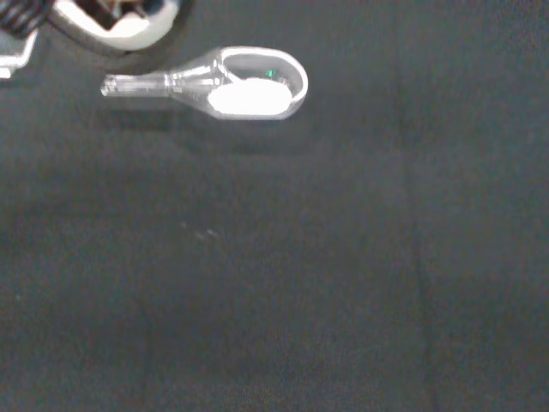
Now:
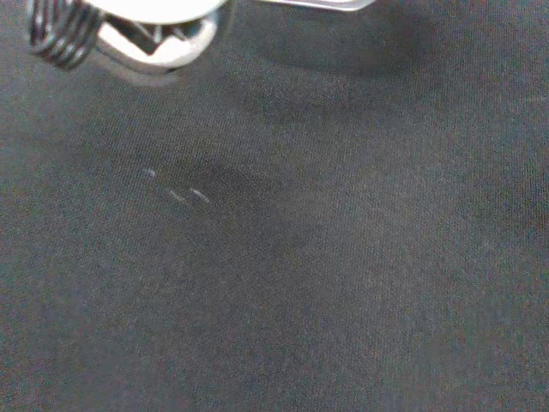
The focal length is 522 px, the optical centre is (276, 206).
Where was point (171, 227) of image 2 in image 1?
[200, 251]
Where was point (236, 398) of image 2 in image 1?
[249, 334]
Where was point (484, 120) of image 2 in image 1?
[365, 166]
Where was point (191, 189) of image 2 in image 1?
[207, 230]
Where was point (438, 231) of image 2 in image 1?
[346, 232]
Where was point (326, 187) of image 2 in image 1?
[282, 217]
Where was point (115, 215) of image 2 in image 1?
[168, 250]
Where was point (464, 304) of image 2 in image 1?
[363, 268]
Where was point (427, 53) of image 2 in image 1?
[330, 131]
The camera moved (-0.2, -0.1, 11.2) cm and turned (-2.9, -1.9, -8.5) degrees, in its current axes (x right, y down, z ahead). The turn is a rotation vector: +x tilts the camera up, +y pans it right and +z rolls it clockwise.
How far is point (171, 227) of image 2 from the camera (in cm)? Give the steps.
Same point in image 1: (200, 251)
Lens distortion: small
Without the rotation = (200, 251) rotated by (2.9, 1.9, 8.5) degrees = (214, 214)
Parallax in x = 214 − 171 = 43 px
Pixels from centre = 214 − 276 = -62 px
Depth = (focal length × move right − pixels from centre × move ahead) / parallax = (522 × (-0.2) − (-62) × 11.2) / 43 = (-104.4 − (-694.4)) / 43 = 590 / 43 = 13.7 cm
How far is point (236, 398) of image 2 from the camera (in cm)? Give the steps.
Same point in image 1: (249, 334)
Lens distortion: small
Without the rotation = (249, 334) rotated by (2.9, 1.9, 8.5) degrees = (250, 302)
Parallax in y = 302 − 398 = -96 px
Pixels from centre = 302 − 206 = 96 px
Depth = (focal length × move down − pixels from centre × move ahead) / parallax = (522 × (-0.1) − 96 × 11.2) / (-96) = (-52.2 − 1075.2) / (-96) = -1127.4 / (-96) = 11.7 cm
